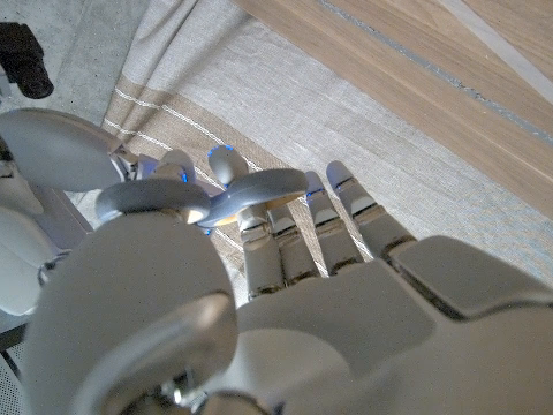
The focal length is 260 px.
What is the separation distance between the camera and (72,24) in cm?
70.1

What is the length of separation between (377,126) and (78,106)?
92.6 cm

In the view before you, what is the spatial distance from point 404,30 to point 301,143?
375 millimetres

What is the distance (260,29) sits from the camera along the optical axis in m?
0.712

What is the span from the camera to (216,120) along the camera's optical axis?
767 mm

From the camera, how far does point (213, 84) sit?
0.764 metres

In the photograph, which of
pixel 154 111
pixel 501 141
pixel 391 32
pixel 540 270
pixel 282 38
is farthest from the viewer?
pixel 154 111

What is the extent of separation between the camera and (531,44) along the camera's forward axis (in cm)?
23.2

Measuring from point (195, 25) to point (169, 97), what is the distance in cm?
20.7

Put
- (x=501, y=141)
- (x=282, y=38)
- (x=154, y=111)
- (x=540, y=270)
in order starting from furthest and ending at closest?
(x=154, y=111)
(x=282, y=38)
(x=540, y=270)
(x=501, y=141)

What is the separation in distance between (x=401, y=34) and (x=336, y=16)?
0.390ft

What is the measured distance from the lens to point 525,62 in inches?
9.86

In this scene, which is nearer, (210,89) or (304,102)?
(304,102)

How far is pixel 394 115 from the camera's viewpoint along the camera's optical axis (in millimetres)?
618

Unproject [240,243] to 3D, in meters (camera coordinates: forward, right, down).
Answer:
(0.755, -0.108, 0.099)

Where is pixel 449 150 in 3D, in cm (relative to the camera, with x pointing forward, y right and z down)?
(58.4, 38.6, -11.6)

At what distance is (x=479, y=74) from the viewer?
30.7 cm

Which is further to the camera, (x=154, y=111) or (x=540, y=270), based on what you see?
(x=154, y=111)

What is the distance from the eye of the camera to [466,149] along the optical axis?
519mm

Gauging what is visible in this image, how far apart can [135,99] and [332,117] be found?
0.664 metres

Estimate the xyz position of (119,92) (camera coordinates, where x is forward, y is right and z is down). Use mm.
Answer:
(886, -546, -364)

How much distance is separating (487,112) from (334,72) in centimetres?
37.8

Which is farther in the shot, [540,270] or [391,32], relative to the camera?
[540,270]
